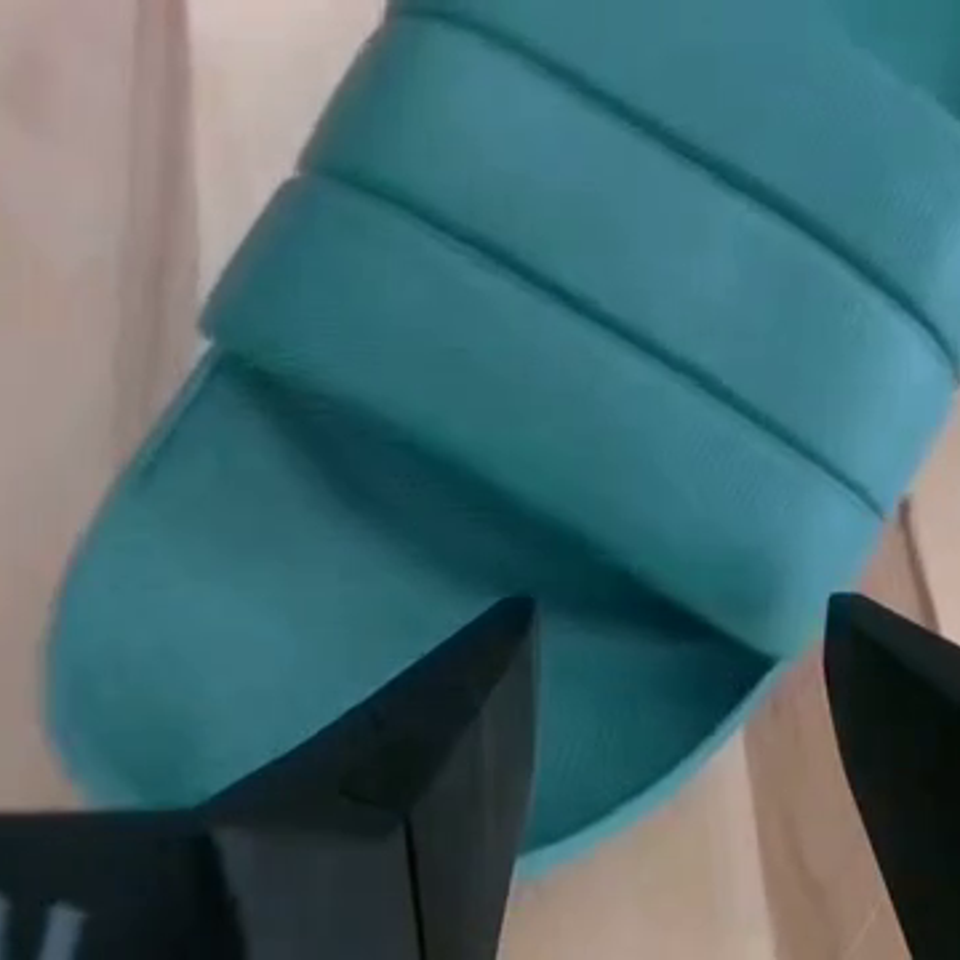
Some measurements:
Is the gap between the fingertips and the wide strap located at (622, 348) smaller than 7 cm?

Yep

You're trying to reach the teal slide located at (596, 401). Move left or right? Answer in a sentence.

The lateral correction needed for the teal slide located at (596, 401) is to the left.

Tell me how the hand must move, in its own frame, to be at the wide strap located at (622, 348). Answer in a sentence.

Using the gripper's own axes, the move from the fingertips to the wide strap located at (622, 348) is 9 mm left, 31 mm up and 20 mm forward.

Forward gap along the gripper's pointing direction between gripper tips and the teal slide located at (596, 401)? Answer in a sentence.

Along the gripper's pointing direction, the teal slide located at (596, 401) lies ahead of the fingertips by 17 mm.

